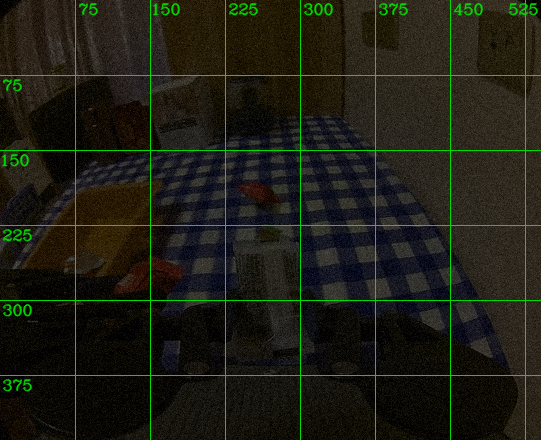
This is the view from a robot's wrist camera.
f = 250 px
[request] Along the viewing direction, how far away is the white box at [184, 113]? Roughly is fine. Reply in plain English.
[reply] As far as I can tell, the white box at [184, 113] is 554mm from the camera.
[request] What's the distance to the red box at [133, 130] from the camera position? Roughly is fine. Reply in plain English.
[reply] Seen from the camera, the red box at [133, 130] lies at a depth of 603mm.
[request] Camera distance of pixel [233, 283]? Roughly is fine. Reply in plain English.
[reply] Pixel [233, 283] appears at a camera distance of 306mm.
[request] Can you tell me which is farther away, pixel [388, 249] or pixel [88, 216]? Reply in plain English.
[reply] Checking pixel [388, 249] against pixel [88, 216], the farther from the camera turns out to be pixel [88, 216].
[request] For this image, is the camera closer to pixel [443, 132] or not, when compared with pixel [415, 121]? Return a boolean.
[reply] True
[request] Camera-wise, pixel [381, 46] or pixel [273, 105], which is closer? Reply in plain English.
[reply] Pixel [381, 46] and pixel [273, 105] differ in depth, and the closer of them is pixel [381, 46].
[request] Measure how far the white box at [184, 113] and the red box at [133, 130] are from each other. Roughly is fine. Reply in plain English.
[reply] From the white box at [184, 113] to the red box at [133, 130] it is 180mm.
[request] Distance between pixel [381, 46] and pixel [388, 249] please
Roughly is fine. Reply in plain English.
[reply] The vector from pixel [381, 46] to pixel [388, 249] has a length of 419mm.
